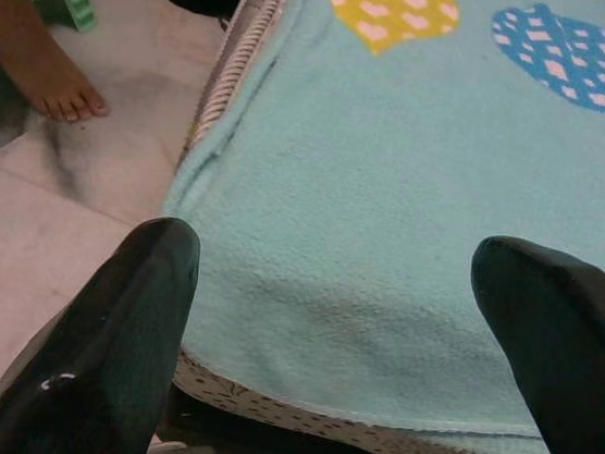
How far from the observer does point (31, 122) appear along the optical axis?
725 millimetres

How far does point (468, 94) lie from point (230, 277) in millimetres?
171

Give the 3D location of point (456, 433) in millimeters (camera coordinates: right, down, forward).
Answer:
(63, 85, 181)

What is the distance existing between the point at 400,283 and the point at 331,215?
0.04 m

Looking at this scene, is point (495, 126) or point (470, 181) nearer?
point (470, 181)

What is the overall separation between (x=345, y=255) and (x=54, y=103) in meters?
0.72

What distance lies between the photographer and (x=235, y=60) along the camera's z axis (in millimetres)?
246

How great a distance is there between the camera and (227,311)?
0.17 m

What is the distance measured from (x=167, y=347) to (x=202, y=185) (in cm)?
11.2

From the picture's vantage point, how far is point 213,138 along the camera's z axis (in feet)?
0.65

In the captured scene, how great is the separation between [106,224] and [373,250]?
0.58m

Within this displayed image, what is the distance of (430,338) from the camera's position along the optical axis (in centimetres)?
16.9

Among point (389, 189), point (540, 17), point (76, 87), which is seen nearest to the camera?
point (389, 189)

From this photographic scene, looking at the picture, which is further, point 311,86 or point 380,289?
point 311,86

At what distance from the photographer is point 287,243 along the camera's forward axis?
17.4 cm

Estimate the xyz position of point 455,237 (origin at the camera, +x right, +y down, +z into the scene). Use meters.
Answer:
(0.065, 0.005, 0.186)

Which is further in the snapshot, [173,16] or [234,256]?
[173,16]

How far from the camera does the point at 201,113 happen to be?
9.20 inches

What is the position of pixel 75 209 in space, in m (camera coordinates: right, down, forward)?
(-0.338, -0.026, 0.664)

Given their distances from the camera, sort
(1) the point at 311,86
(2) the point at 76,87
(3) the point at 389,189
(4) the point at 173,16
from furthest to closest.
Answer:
(4) the point at 173,16 → (2) the point at 76,87 → (1) the point at 311,86 → (3) the point at 389,189

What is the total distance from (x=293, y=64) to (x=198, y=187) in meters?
0.09

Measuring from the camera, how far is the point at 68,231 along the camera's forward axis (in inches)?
25.34

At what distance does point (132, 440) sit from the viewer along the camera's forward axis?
69mm
